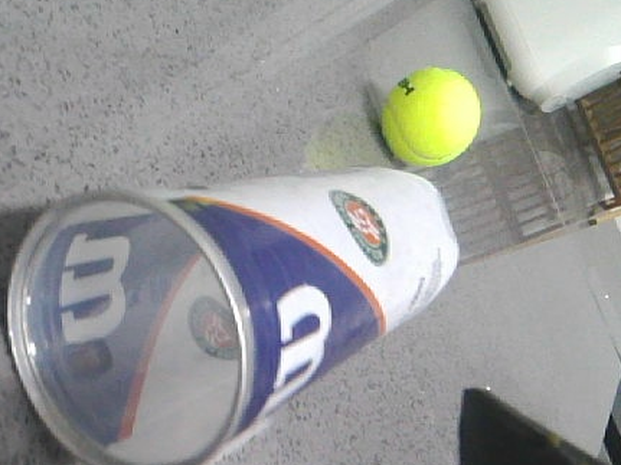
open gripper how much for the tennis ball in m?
That'd be about 0.064m.
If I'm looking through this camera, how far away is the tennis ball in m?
0.463m.
